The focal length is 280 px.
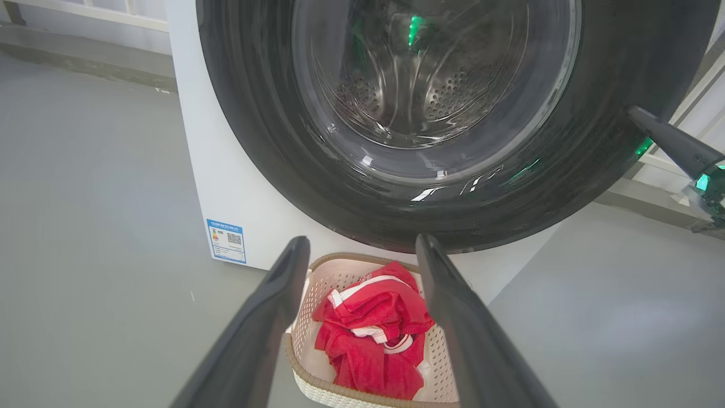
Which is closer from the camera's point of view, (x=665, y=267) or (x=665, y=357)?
(x=665, y=357)

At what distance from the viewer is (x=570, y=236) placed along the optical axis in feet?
3.336

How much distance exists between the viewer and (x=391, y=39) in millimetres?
335

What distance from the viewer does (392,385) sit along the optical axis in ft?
1.396

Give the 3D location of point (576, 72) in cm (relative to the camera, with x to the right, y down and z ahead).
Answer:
(22.6, -15.8, 28.6)

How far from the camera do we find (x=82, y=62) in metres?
1.089

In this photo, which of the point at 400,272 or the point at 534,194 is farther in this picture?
the point at 400,272

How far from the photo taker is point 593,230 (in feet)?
3.598

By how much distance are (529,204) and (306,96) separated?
1.089 ft

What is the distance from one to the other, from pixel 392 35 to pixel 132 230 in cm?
69.4

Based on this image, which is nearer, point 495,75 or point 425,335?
point 495,75

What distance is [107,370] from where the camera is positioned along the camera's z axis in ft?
1.370

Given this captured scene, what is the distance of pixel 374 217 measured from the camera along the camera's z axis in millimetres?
422

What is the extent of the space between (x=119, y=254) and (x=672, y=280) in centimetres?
170.1

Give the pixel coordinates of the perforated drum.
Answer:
(419,85)

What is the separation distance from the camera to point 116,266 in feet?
1.807

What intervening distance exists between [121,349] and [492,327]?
0.616 m

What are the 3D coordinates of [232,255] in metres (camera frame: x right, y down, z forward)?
(-0.279, 0.076, 0.573)
